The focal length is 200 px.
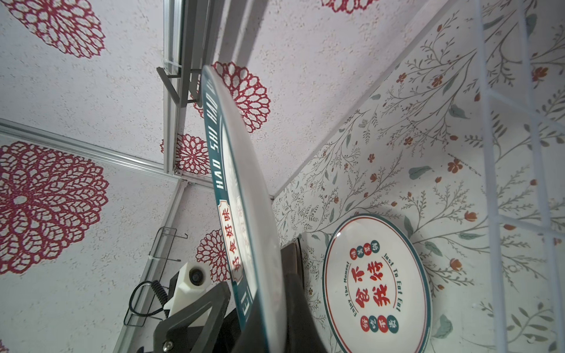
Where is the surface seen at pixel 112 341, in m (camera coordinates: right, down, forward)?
(-0.429, 0.405, 0.502)

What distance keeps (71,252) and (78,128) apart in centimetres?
35.0

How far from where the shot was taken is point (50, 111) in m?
0.570

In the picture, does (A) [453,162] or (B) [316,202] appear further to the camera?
(B) [316,202]

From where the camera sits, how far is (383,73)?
424 mm

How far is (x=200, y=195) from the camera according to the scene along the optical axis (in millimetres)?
787

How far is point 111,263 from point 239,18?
69.5cm

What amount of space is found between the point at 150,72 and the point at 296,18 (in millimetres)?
355

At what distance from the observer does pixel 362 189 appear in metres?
0.386

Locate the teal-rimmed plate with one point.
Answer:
(241, 199)

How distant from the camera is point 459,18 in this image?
29.7cm

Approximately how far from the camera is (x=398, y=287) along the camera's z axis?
10.80 inches

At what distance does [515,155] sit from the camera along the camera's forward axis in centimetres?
20.2

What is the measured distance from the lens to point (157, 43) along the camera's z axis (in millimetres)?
418

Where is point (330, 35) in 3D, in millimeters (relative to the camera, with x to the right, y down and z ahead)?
(102, -260, 401)

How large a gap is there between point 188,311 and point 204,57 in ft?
1.143

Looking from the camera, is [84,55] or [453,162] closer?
[453,162]

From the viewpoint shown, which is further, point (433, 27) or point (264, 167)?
point (264, 167)
